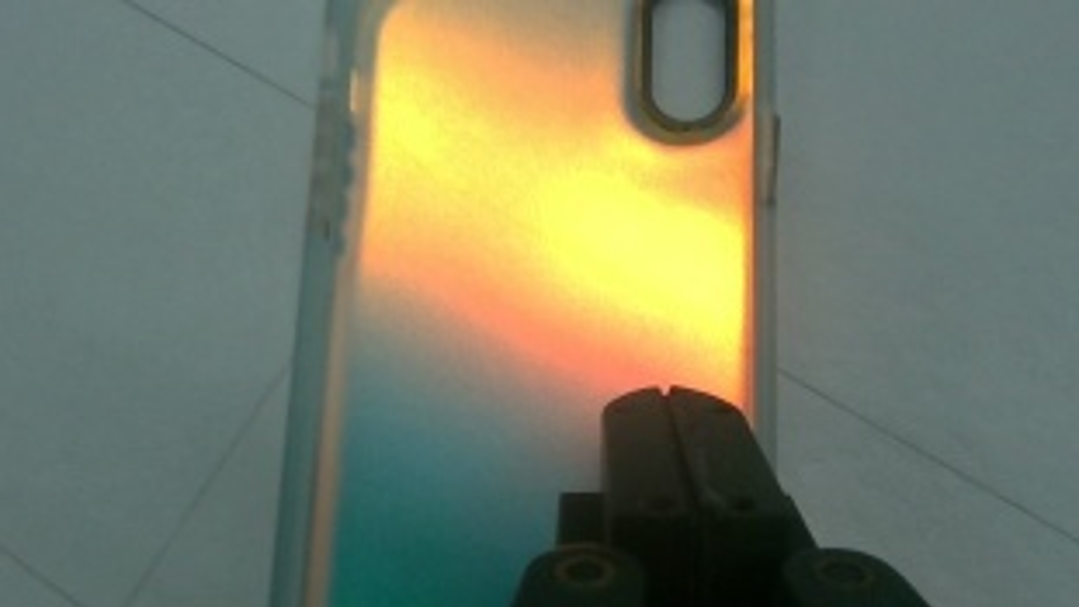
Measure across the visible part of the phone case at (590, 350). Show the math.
Real span ≈ 7.9 cm
Edges: (296, 347), (772, 353)
Apparent span = √((772 − 296)² + (353 − 347)²) = 476 px
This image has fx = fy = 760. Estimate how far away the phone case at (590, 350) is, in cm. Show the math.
Distance from the camera = focal length × real span / apparent span = 760 × 7.9 / 476 = 12.6 cm
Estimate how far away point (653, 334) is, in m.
0.123
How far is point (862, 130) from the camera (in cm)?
12.6
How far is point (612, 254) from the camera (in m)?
0.125
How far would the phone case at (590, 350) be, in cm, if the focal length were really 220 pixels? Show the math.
Distance from the camera = focal length × real span / apparent span = 220 × 7.9 / 476 = 3.7 cm
